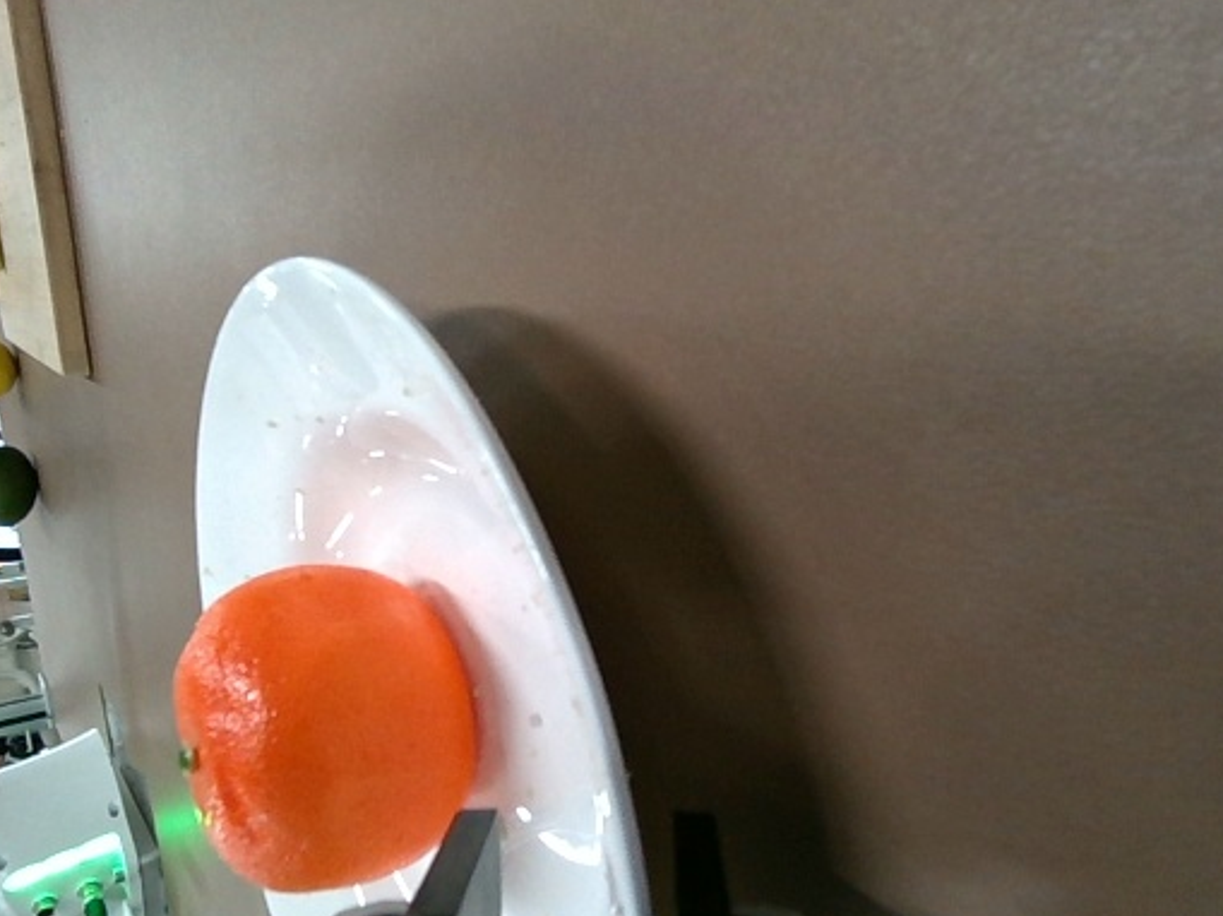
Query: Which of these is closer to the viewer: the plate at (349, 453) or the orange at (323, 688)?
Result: the orange
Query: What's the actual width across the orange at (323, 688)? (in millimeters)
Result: roughly 63mm
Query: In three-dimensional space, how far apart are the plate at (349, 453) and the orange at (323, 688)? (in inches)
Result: roughly 2.7in
